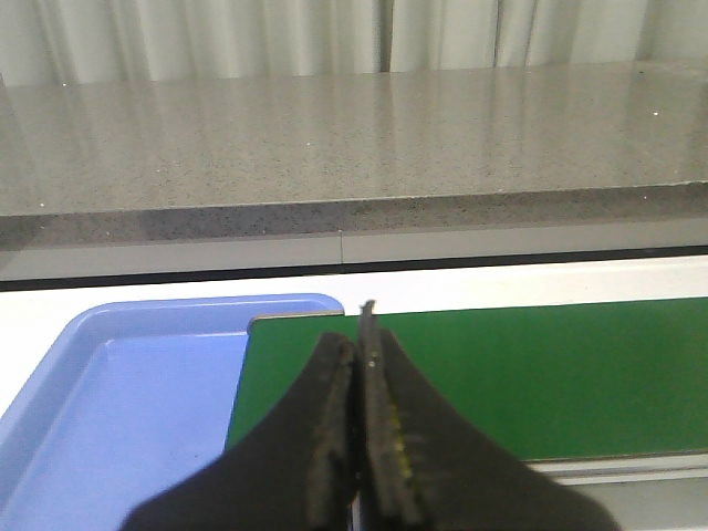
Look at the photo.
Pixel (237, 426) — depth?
about 35.6 cm

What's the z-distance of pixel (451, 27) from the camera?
about 103.3 cm

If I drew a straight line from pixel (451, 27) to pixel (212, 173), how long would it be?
about 60.2 cm

